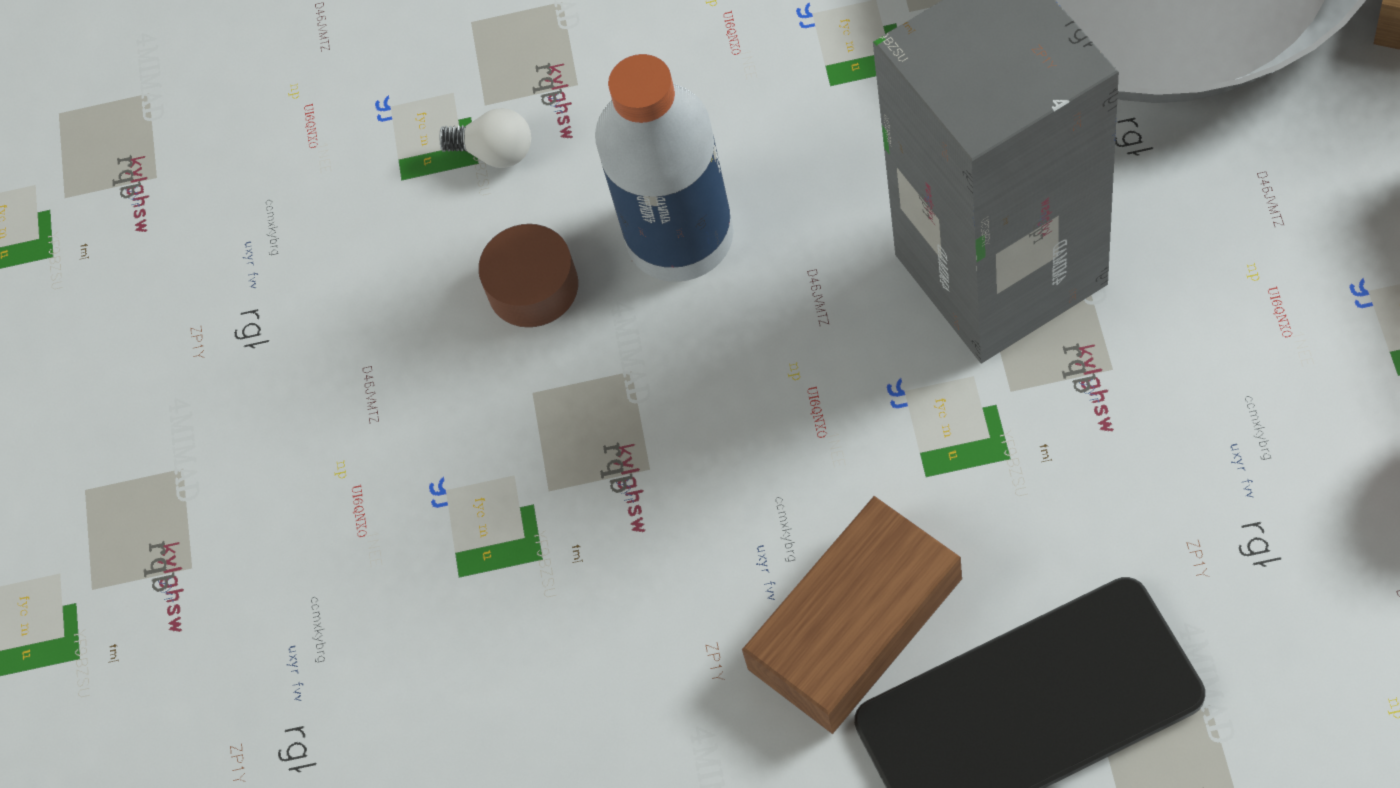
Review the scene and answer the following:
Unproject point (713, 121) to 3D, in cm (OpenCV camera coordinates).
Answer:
(0.7, -14.5, 131.9)

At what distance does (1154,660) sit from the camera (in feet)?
3.769

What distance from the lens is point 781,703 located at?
1.170 meters

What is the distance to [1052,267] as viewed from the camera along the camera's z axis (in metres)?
1.194

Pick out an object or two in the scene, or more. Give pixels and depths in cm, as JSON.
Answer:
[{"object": "phone", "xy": [1036, 698], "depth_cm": 114.8}, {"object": "bulb", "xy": [490, 138], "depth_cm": 129.7}]

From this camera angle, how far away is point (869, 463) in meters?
1.220

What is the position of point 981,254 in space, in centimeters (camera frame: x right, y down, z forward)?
(12.9, -6.4, 114.0)

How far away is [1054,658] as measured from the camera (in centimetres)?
115.5

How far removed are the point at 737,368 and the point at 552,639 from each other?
16.8 centimetres

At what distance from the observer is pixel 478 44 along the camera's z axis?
1.360 metres

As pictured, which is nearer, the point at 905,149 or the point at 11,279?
the point at 905,149

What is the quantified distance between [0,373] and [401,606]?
264 millimetres

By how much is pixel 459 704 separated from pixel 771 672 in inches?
6.13

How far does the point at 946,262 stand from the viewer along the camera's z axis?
1189 millimetres

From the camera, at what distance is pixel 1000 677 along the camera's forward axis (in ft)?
3.787

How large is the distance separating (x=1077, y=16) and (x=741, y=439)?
29.8cm

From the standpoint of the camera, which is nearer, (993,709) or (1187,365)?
(993,709)

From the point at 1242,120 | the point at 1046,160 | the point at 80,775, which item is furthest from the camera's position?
the point at 1242,120
